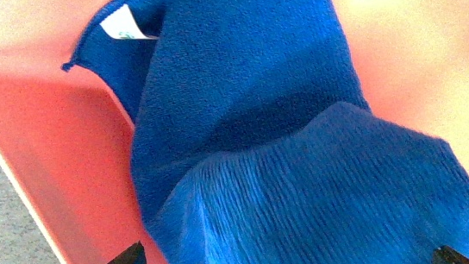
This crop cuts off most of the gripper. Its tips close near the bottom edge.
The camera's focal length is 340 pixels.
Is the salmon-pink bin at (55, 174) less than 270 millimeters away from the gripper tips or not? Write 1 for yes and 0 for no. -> 1
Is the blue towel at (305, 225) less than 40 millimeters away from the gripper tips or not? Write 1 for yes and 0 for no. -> 1
